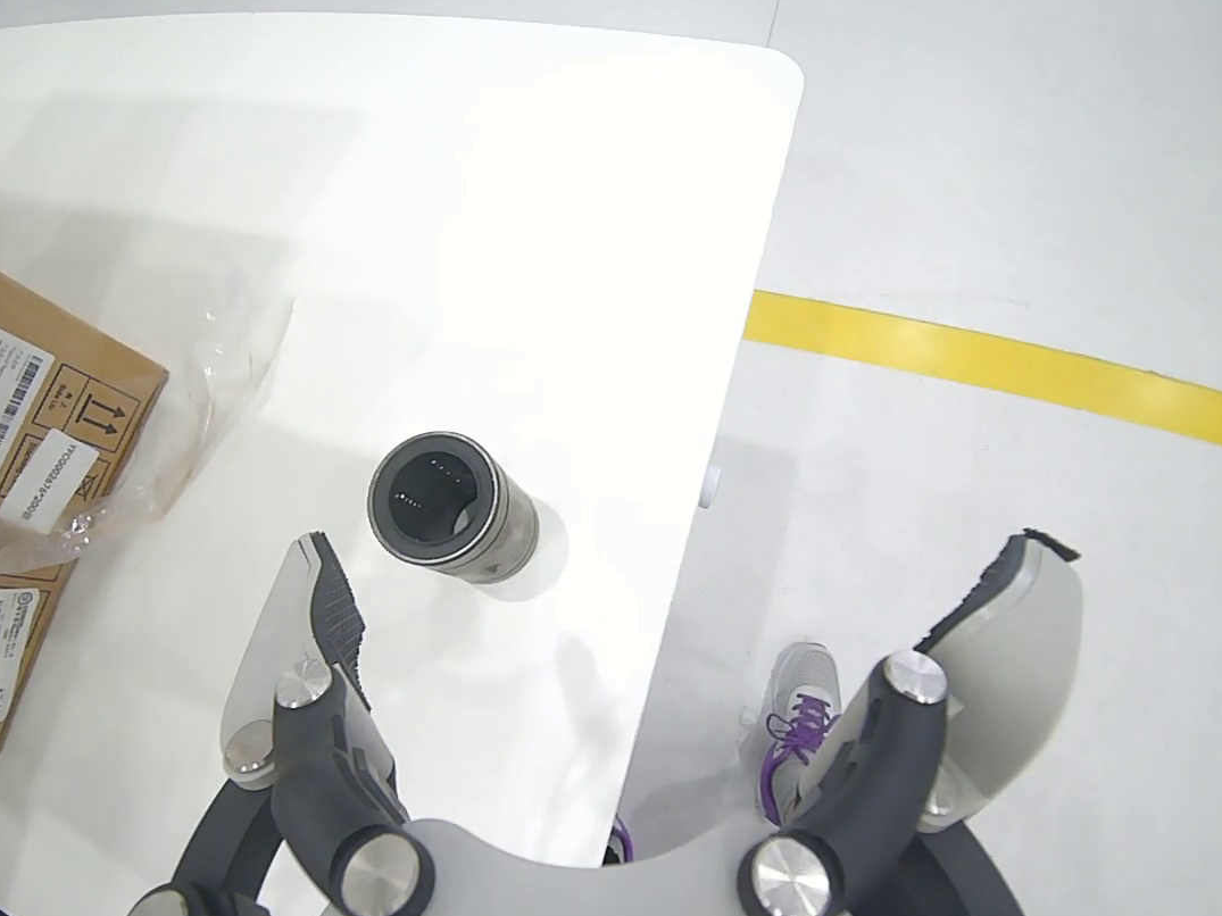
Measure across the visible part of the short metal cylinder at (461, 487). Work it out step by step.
Actual span ≈ 4.8 cm
Edges: (436, 570), (475, 443)
Span in the image = √((475 - 436)² + (570 - 443)²) = 133 px
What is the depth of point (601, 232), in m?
0.317
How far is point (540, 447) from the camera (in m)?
0.282
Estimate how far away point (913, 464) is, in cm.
88.9
